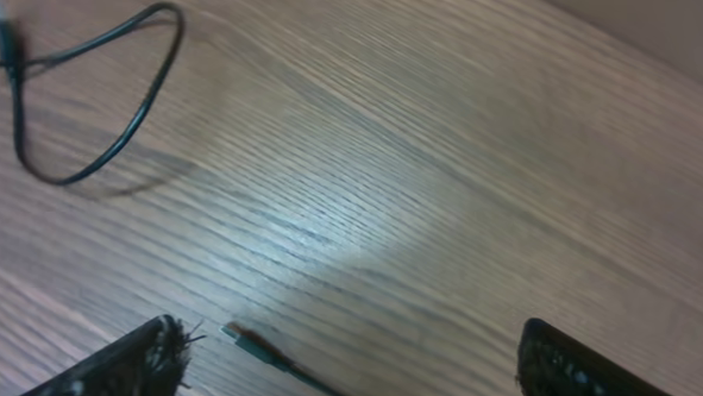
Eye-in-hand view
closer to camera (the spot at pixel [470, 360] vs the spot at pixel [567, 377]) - the spot at pixel [567, 377]
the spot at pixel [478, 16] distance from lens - 30.5 cm
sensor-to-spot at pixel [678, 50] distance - 29.5 cm
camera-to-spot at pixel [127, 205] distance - 26.2 cm
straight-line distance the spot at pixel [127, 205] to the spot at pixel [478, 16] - 29.8 cm
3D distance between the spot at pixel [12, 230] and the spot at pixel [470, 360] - 31.6 cm
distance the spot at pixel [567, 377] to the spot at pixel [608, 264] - 24.6 cm
